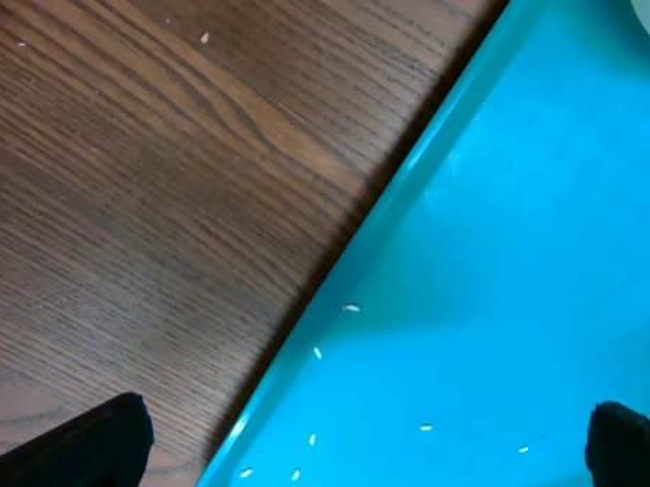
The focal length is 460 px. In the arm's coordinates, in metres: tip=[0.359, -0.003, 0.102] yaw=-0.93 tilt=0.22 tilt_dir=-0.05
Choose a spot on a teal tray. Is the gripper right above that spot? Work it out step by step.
Teal tray: pixel (575, 270)
Spot straight below the gripper: (332, 267)
Gap right in the picture ≈ 0.111 m
Gap up in the picture ≈ -0.005 m
Picture right, in the arm's axes = (cos(yaw), sin(yaw)) = (cos(-0.93), sin(-0.93)) = (0.598, -0.802)
Picture up, in the arm's axes = (-sin(yaw), cos(yaw)) = (0.802, 0.598)
Move = gap right × picture right + gap up × picture up = 0.111 × (0.598, -0.802) + (-0.005) × (0.802, 0.598) = (0.062, -0.092) m
Goal = tip + move = (0.359, -0.003) + (0.062, -0.092) = (0.421, -0.095) m
Length of the move = √(0.062² + (-0.092)²) = 0.111 m
Lined up (within 0.02 m)? 0.111 ≥ 0.02, so no
